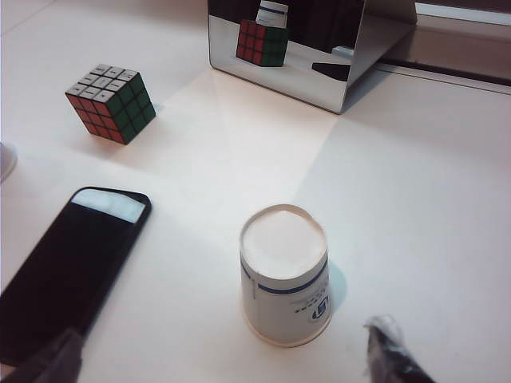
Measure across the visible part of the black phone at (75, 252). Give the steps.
Real size ≈ 15.8 cm
Edge pixels: (18, 364), (108, 189)
Size in the image = √((108 − 18)² + (364 − 189)²) = 197 px
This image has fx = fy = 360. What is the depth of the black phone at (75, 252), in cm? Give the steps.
Depth = focal length × real size / size in the image = 360 × 15.8 / 197 = 28.9 cm
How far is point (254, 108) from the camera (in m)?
0.427
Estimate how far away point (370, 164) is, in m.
0.358
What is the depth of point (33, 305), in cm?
28.4
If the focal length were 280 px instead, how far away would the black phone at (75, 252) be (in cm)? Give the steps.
Depth = focal length × real size / size in the image = 280 × 15.8 / 197 = 22.5 cm
